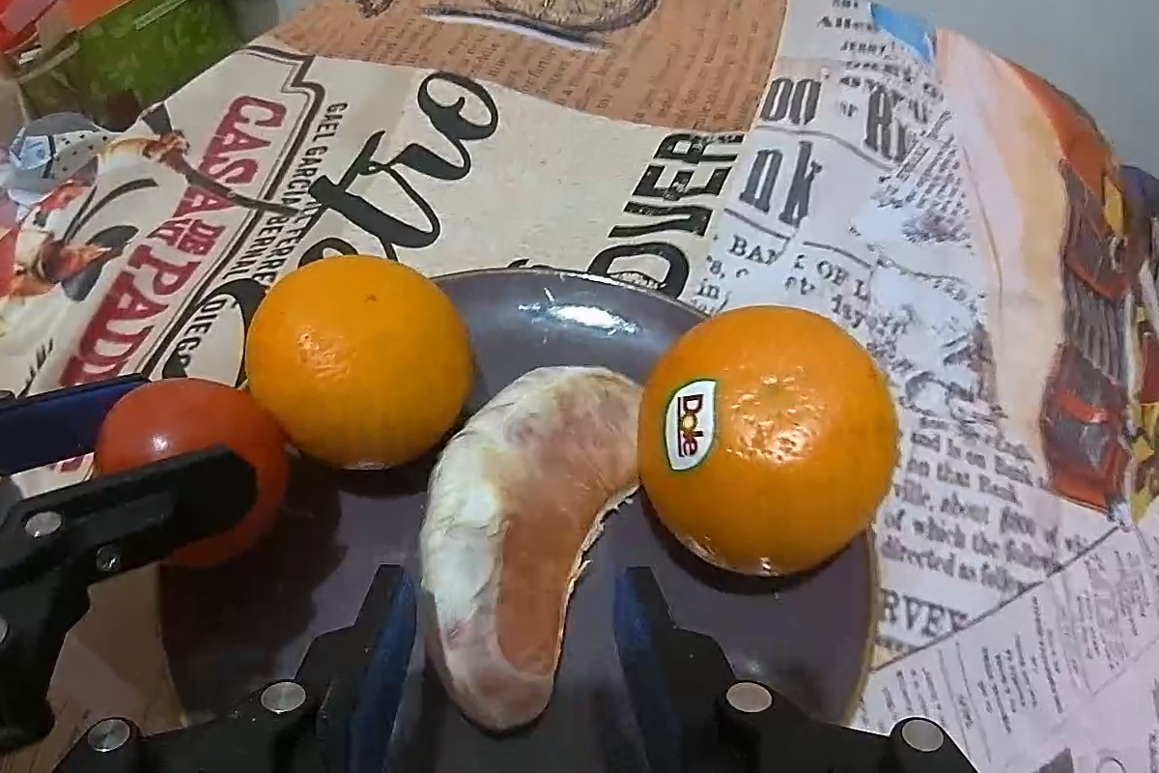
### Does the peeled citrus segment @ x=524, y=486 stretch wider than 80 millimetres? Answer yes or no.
no

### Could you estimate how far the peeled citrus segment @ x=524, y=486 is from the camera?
about 144 millimetres

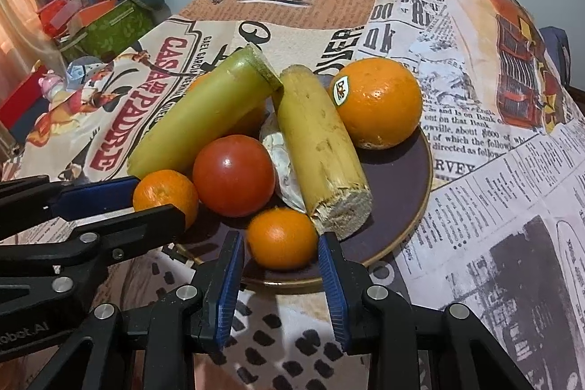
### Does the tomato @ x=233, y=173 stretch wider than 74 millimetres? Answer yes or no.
no

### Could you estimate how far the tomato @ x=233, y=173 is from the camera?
about 144 millimetres

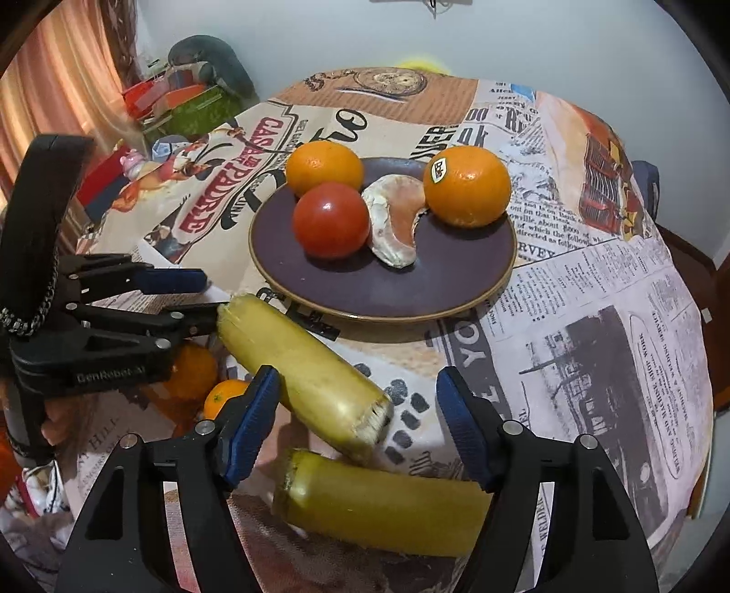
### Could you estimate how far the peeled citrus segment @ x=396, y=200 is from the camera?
about 199 millimetres

